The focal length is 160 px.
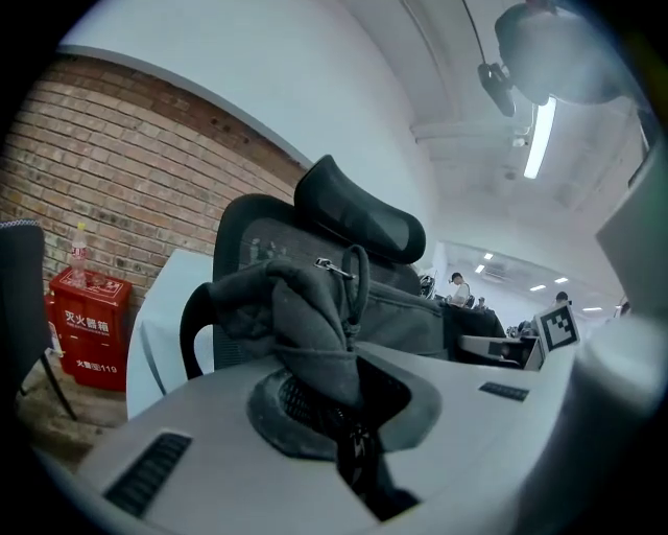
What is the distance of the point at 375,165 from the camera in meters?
1.120

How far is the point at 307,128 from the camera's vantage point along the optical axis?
0.669 meters

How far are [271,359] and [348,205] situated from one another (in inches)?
11.47

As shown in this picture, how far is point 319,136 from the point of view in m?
0.734

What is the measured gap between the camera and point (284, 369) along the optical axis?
70 mm

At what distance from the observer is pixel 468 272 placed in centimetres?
506.5

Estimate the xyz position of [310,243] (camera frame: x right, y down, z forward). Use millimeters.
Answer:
(-42, -39, 279)

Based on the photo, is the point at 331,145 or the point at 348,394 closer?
the point at 348,394

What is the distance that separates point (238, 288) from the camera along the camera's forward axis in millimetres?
97

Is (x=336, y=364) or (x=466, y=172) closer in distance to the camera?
(x=336, y=364)

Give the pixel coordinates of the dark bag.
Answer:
[402, 315]

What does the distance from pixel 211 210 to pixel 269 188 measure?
323 mm

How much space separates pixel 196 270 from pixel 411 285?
2.829 ft

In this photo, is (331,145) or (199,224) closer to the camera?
(199,224)

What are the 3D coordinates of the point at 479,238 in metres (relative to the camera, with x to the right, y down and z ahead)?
(2.524, -0.469, 2.134)

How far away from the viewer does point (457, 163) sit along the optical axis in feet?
5.756

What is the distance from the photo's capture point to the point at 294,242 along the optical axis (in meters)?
0.261

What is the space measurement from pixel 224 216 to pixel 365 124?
4.208 ft
